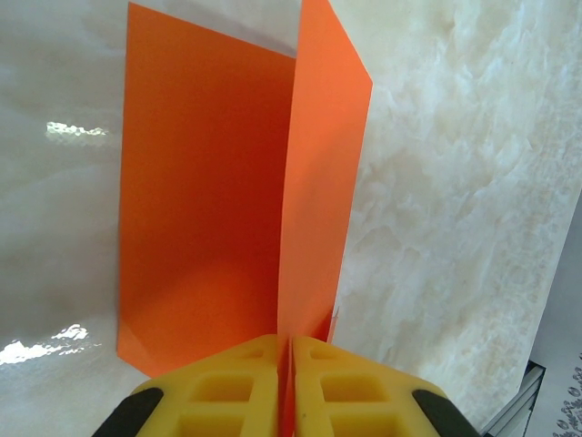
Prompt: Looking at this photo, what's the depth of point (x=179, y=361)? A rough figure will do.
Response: Roughly 0.12 m.

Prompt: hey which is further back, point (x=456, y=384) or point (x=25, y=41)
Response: Point (x=456, y=384).

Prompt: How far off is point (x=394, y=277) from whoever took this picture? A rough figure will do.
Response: Roughly 0.20 m.

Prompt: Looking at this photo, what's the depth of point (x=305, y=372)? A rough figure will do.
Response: Roughly 0.07 m.

